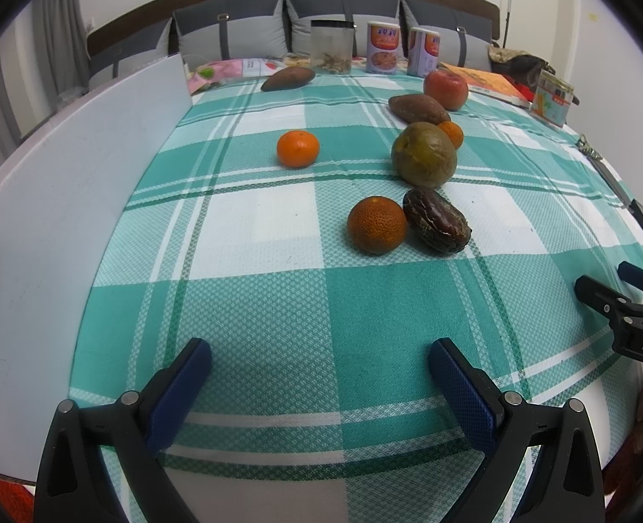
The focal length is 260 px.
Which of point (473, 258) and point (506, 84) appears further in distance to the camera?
point (506, 84)

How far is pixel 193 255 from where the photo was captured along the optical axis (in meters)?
0.14

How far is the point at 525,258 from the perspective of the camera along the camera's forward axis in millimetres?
140

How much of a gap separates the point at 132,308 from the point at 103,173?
116 millimetres

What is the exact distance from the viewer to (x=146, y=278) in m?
0.14

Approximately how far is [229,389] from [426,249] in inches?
4.95

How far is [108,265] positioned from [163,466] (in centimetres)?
13.7

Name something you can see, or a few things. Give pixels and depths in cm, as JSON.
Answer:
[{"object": "brown tuber", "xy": [417, 109], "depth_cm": 23.3}, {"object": "small mandarin", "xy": [298, 147], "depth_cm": 18.3}, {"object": "wrinkled dark fruit", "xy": [436, 226], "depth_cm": 12.5}, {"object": "checked cloth", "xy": [277, 308], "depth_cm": 12.3}]

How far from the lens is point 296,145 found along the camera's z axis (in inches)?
7.20

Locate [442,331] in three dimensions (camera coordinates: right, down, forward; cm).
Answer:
(5.8, 3.3, 11.3)

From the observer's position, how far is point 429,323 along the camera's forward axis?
11.6cm

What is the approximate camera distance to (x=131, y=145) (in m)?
0.18

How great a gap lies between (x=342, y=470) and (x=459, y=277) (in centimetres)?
11.3

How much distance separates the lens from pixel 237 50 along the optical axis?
890mm

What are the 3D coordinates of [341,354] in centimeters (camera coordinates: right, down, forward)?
(0.9, 4.0, 10.9)

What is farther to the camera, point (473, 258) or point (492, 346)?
point (473, 258)

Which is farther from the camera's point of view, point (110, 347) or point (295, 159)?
point (295, 159)

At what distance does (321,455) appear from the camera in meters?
0.08
